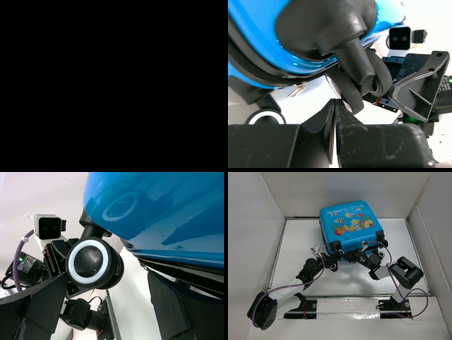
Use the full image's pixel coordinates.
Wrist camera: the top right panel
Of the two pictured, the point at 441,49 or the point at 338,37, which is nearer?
the point at 338,37

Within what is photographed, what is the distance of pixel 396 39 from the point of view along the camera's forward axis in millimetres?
256

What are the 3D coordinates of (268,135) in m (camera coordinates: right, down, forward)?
(-0.017, 0.012, 0.034)

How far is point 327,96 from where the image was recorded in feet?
1.18

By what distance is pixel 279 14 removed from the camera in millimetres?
105

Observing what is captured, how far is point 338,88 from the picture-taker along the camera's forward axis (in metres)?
0.12

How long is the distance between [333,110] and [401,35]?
0.20 m

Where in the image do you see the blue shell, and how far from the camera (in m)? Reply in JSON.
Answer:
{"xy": [259, 52], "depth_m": 0.123}

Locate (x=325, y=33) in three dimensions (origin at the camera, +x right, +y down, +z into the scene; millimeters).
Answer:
(-10, -39, 102)

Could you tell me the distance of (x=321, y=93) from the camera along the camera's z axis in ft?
1.14

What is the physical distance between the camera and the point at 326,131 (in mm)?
77

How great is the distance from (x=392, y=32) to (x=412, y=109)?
0.15 metres

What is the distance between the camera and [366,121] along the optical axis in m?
0.47

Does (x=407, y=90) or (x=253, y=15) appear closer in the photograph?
(x=253, y=15)

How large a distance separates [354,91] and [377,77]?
0.122 feet

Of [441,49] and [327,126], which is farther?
[441,49]

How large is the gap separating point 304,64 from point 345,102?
0.183ft

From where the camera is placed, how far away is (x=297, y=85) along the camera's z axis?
0.553ft
